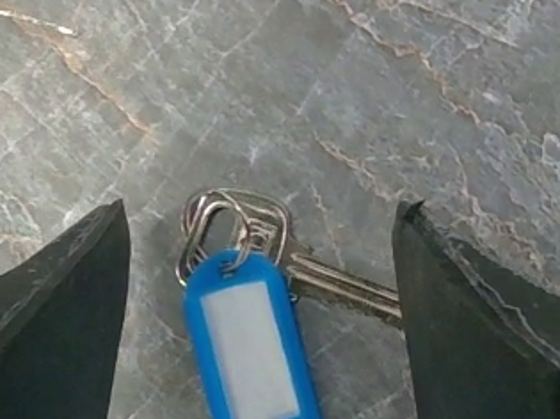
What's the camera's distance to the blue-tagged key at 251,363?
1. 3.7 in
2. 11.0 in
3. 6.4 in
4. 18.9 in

3

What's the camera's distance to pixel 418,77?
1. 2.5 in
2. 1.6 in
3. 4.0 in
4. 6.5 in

4

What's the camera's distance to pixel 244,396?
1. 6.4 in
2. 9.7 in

1

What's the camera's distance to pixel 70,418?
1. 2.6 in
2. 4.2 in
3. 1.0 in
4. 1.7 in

2

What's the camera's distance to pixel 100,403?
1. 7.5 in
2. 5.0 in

2

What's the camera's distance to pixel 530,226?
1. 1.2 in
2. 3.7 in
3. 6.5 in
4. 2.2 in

3

